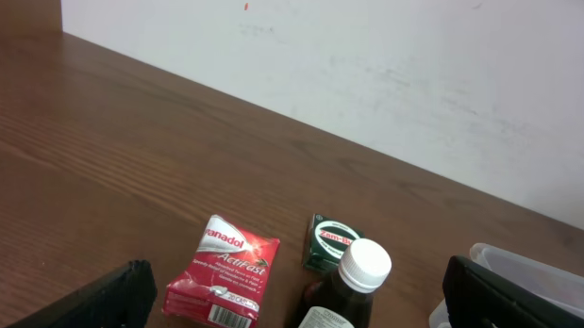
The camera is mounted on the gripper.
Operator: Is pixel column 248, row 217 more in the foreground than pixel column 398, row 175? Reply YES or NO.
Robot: YES.
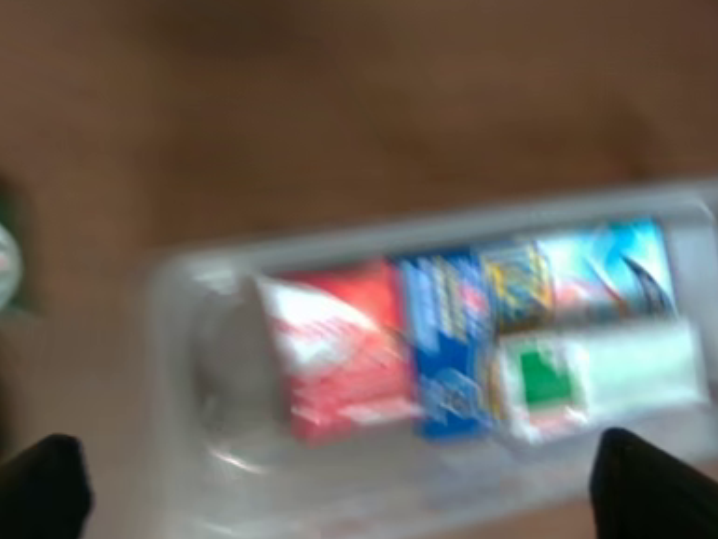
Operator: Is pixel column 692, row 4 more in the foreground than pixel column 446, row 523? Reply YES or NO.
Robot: NO.
